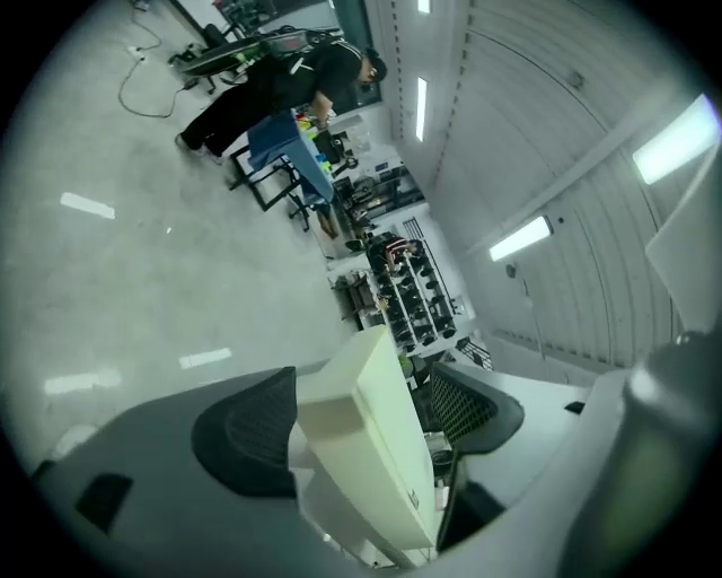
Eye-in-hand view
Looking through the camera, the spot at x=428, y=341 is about 9.9 ft away.
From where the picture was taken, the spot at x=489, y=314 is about 10.9 ft away.
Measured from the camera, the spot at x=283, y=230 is 6.0 ft away.
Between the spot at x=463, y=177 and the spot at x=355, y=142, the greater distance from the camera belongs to the spot at x=355, y=142.
